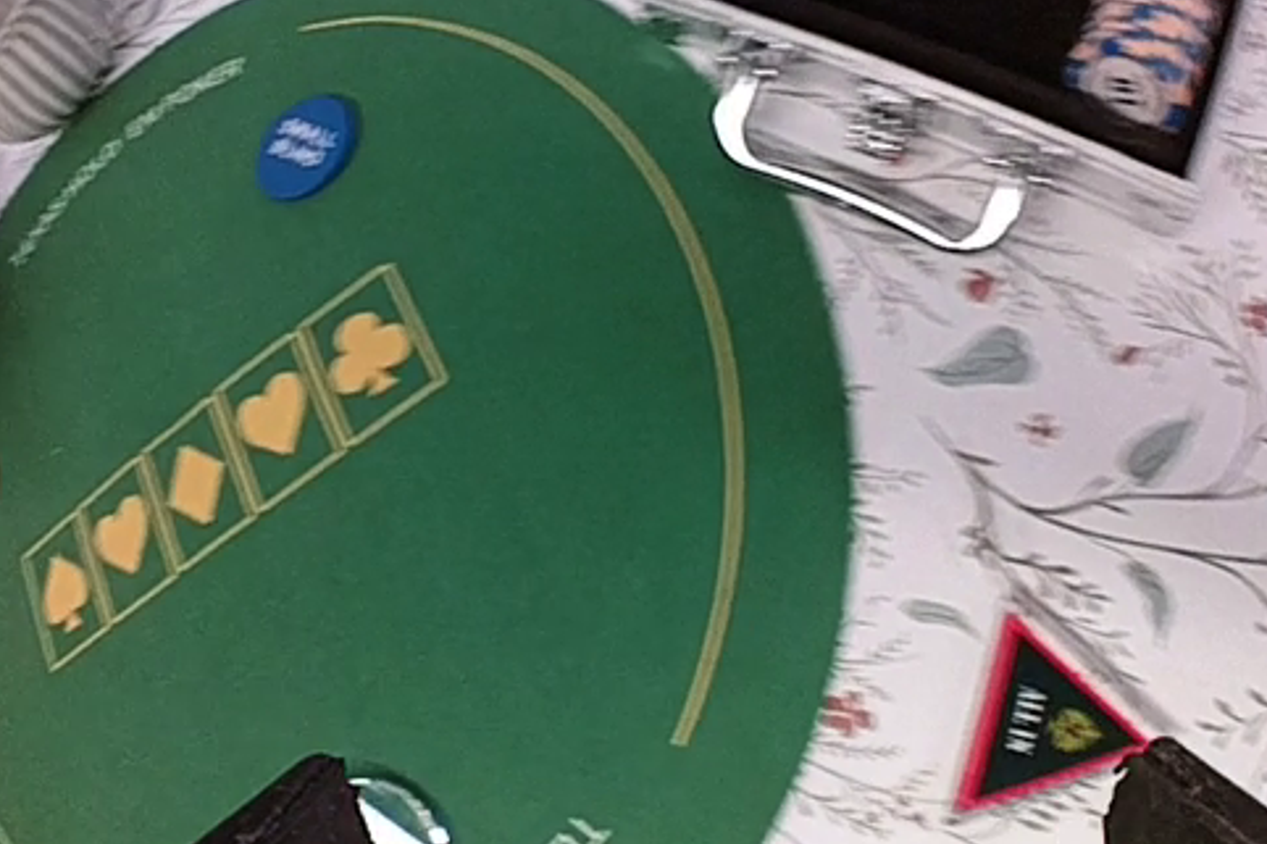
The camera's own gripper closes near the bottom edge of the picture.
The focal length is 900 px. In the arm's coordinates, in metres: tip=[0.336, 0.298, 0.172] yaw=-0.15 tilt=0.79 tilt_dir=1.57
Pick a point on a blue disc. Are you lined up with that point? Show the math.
Blue disc: pixel (311, 140)
Spot straight below the gripper: (825, 716)
Error right in the image ~ -0.195 m
Error up in the image ~ 0.215 m
Image right, in the arm's axes = (cos(yaw), sin(yaw)) = (cos(-0.15), sin(-0.15)) = (0.989, -0.149)
Image up, in the arm's axes = (-sin(yaw), cos(yaw)) = (0.149, 0.989)
Move = error right * image right + error up * image up = -0.195 * (0.989, -0.149) + 0.215 * (0.149, 0.989) = (-0.161, 0.242) m
New position = tip + move = (0.336, 0.298) + (-0.161, 0.242) = (0.175, 0.540) m
Length of the move = sqrt((-0.161)**2 + 0.242**2) = 0.291 m
Lined up (within 0.02 m)? 0.291 >= 0.02, so no
